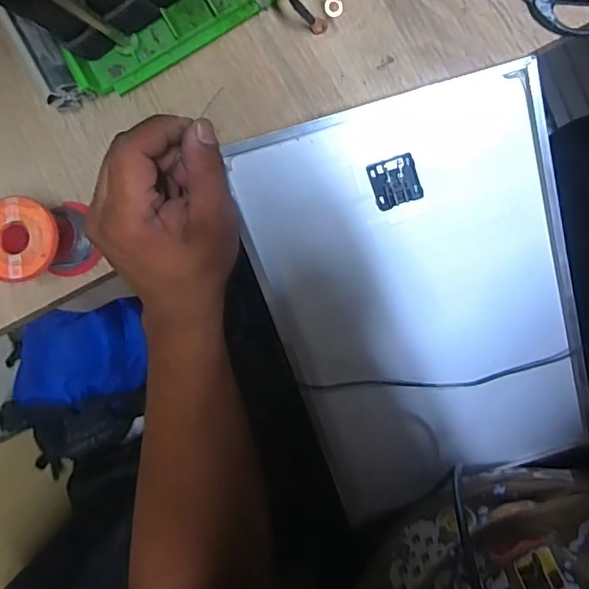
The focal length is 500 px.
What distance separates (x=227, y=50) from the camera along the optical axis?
354mm

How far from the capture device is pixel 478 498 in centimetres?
40.8

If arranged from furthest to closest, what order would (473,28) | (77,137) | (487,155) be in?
1. (77,137)
2. (487,155)
3. (473,28)

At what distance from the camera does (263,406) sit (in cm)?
42.8

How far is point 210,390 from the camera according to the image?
37.5cm

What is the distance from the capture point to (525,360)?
41.7 cm

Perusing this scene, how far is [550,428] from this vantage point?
0.443 m

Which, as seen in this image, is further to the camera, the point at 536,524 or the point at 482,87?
the point at 536,524

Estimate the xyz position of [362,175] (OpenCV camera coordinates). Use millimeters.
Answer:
(50, -86, 349)

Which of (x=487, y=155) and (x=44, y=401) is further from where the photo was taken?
(x=44, y=401)

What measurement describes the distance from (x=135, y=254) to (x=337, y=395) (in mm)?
209

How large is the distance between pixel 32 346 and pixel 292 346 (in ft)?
2.641

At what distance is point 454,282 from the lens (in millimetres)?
390

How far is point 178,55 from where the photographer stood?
35.7 centimetres

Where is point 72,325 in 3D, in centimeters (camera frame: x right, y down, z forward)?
(-41.0, 4.9, 105.1)

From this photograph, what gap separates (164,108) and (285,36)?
0.102 m

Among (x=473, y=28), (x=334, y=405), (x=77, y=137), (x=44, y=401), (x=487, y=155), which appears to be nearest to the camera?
(x=473, y=28)

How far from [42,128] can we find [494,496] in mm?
446

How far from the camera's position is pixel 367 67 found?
0.334 meters

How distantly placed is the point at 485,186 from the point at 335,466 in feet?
0.884

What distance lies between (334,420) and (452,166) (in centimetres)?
23.1

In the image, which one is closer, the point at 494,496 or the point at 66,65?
the point at 66,65

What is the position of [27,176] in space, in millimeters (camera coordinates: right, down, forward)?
(-194, -91, 398)
